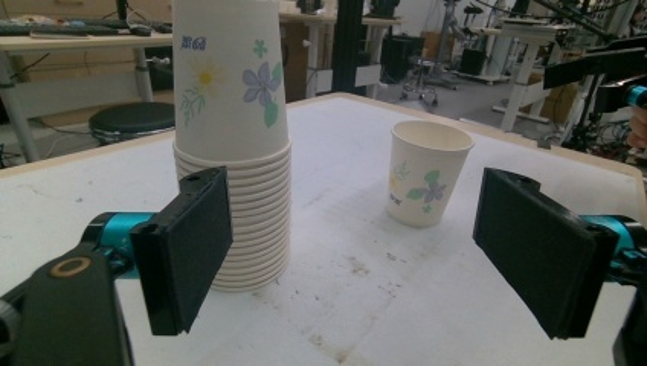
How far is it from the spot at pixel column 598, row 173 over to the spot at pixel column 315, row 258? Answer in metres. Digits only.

0.438

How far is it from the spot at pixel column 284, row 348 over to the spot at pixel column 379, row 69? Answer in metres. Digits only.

2.719

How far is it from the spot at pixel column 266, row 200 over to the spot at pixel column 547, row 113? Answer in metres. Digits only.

3.511

